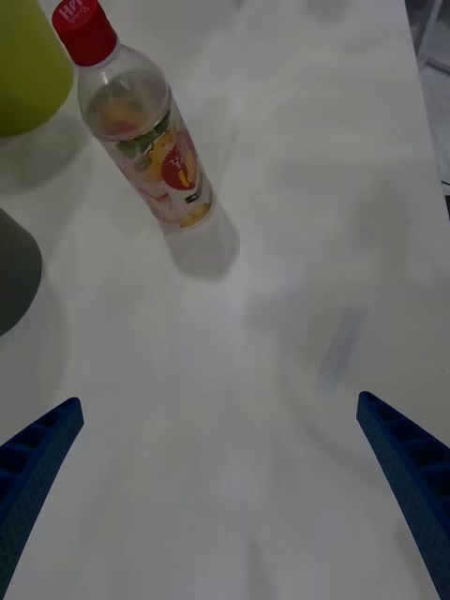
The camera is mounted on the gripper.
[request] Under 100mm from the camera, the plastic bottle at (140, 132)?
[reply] No
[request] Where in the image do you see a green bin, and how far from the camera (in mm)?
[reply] (28, 67), 434mm
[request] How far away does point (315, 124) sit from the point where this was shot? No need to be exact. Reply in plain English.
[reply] About 398mm from the camera.
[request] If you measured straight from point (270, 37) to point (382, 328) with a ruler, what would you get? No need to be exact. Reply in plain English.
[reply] That's roughly 378mm.
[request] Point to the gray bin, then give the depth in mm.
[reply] (13, 272), 379mm
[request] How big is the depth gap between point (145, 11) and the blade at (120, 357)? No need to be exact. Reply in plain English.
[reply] I don't see the blade anywhere in the frame.
